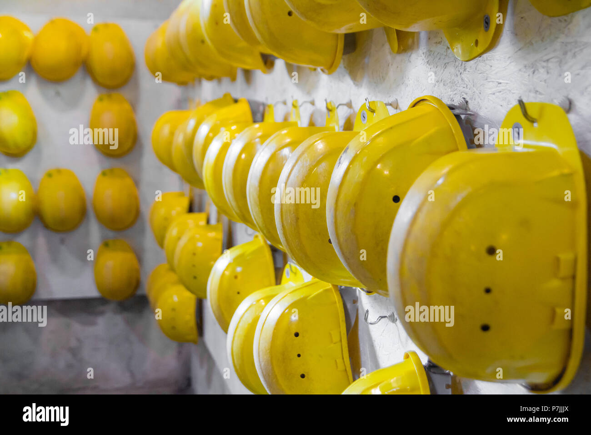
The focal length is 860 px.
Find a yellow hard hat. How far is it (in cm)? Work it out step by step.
Location: (498, 256)
Edges: (484, 379), (522, 102)
Span in the image = √((522 - 484)² + (379 - 102)²) = 280 px
Physical span ≈ 27.0 cm
Depth = focal length · physical span / span in the image = 860 · 27.0 / 280 = 82.9 cm
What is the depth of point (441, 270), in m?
0.830
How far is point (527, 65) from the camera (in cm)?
95.9
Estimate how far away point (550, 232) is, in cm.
82.4
